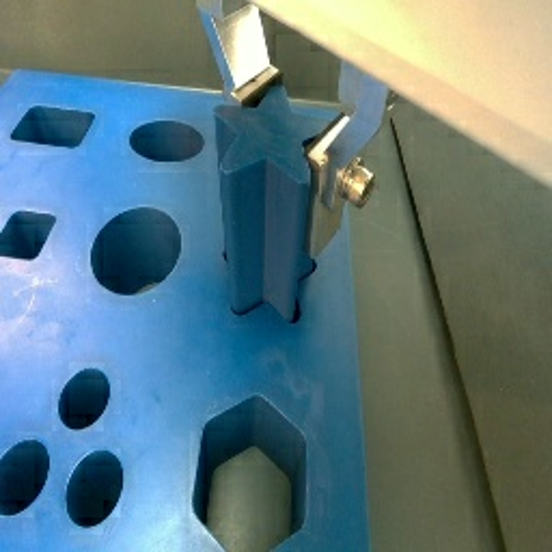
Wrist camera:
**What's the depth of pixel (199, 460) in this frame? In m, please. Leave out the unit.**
0.128

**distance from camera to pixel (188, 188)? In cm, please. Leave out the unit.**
19.2

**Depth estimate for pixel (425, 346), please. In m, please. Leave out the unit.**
0.214

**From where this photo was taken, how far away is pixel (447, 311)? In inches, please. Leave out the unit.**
8.6

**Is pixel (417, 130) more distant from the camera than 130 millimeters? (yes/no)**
Yes.

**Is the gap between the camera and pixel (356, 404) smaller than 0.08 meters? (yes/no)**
No.

